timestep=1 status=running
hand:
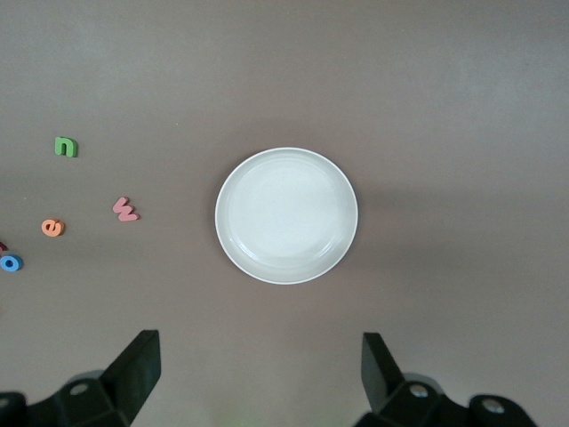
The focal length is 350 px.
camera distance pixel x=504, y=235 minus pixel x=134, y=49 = 96mm
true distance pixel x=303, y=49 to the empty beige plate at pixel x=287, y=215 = 223mm
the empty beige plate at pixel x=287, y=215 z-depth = 498mm
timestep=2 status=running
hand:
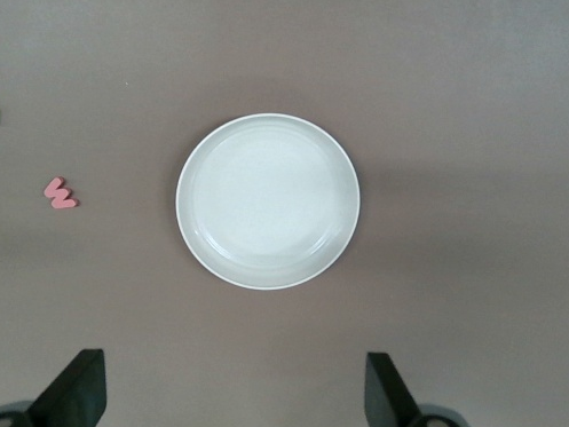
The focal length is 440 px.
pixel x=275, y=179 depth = 490mm
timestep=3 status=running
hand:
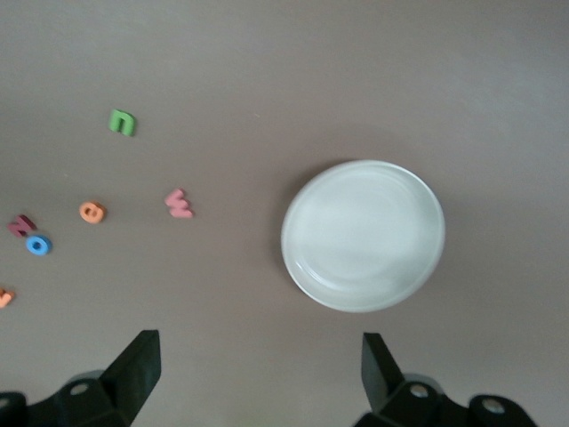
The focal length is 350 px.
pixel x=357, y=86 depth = 386mm
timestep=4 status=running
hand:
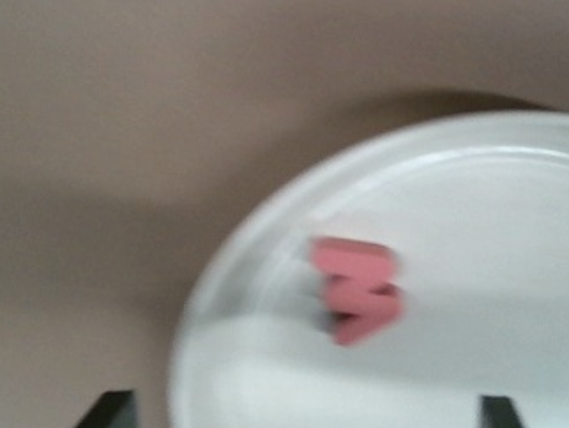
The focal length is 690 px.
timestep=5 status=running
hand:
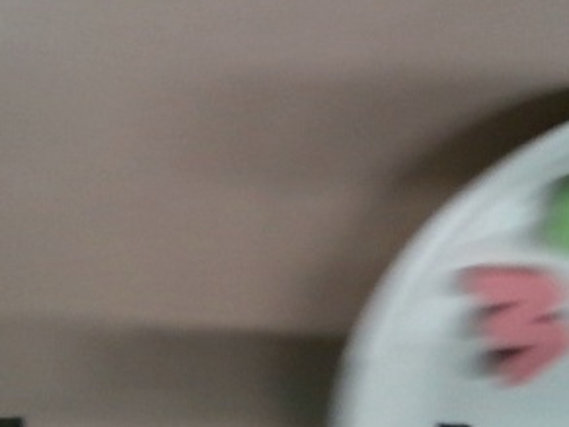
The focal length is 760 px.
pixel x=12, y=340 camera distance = 224mm
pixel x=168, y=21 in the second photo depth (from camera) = 436mm
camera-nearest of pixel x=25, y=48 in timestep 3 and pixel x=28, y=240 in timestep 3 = Pixel x=25, y=48 in timestep 3
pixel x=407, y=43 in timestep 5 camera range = 197mm
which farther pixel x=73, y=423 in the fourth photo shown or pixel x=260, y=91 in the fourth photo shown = Pixel x=73, y=423 in the fourth photo shown
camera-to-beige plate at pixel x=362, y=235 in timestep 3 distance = 439mm
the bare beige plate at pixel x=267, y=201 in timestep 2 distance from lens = 497mm
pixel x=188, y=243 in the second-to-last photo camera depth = 222mm
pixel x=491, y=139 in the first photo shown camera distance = 488mm
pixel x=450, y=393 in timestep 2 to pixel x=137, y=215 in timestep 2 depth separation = 108mm
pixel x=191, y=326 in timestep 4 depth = 208mm
